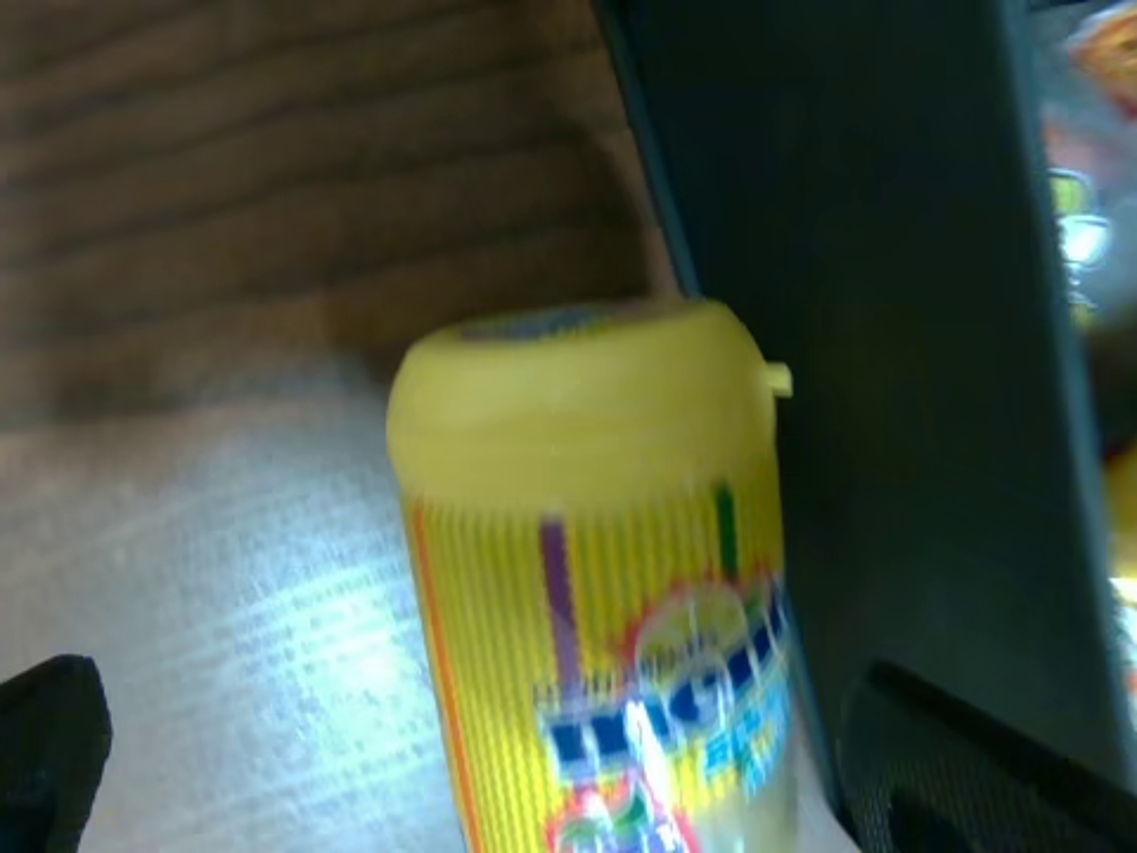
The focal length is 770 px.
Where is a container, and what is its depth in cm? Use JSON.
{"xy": [586, 463], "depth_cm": 9.3}
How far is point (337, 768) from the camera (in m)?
0.160
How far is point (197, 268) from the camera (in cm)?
13.6
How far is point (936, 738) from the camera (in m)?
0.076
